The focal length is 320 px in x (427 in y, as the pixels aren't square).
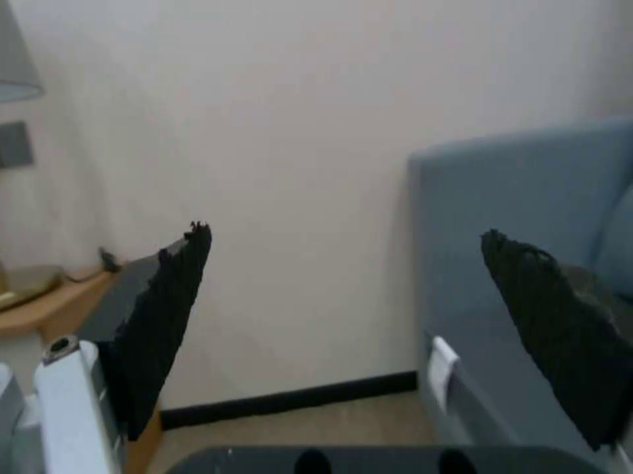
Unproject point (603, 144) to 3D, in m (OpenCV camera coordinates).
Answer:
(0.655, -0.161, 0.726)

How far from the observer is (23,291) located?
0.710 meters

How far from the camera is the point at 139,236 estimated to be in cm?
93.5

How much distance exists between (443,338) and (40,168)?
1117 mm

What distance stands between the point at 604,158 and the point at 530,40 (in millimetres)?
310

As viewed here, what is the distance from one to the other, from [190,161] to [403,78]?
2.038 ft

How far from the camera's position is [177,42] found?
0.856m

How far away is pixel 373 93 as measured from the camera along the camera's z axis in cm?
88.1

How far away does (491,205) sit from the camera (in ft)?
2.487

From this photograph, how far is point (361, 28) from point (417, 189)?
14.17 inches

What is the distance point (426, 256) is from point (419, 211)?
85 mm

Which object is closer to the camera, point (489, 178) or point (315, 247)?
point (489, 178)

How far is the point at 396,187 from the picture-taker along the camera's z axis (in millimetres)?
921

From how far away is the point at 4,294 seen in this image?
0.697m

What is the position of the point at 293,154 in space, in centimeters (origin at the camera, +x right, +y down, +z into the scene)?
(-6.6, -17.8, 90.5)

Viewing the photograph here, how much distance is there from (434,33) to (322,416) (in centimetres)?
88.9

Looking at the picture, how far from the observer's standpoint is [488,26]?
0.855m

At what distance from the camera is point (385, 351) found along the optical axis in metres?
1.002

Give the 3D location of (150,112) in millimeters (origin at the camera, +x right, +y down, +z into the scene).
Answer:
(-462, -262, 884)

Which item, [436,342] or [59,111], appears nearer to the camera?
[436,342]

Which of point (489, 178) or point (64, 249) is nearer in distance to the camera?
point (489, 178)
